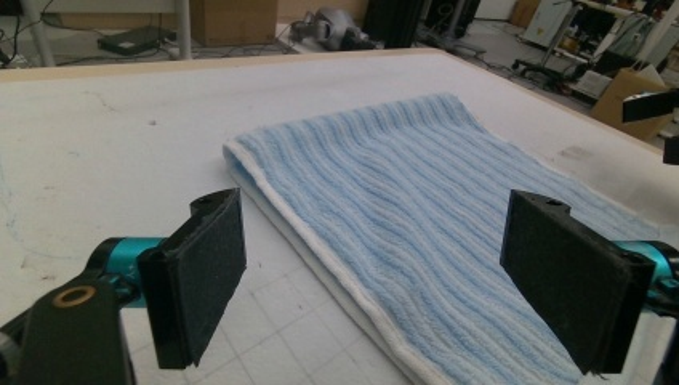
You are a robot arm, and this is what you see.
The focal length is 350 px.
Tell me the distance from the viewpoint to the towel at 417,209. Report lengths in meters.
0.249 m

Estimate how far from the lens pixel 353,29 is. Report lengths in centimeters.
245.7 cm

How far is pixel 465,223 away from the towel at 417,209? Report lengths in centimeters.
3.6 cm

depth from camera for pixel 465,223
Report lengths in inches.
9.7 in

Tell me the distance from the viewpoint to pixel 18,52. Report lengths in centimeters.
151.5 cm

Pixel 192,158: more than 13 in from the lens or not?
no

